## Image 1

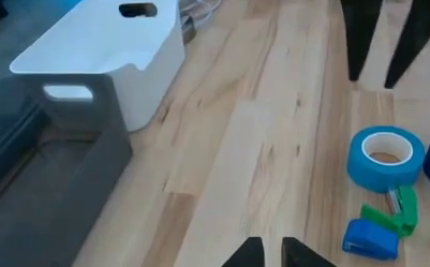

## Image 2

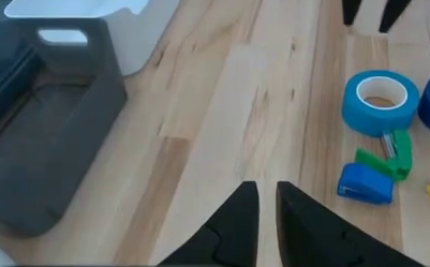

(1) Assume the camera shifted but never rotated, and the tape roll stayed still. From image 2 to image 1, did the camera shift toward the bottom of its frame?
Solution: no
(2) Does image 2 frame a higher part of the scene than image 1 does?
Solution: no
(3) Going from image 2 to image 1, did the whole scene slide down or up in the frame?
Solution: down
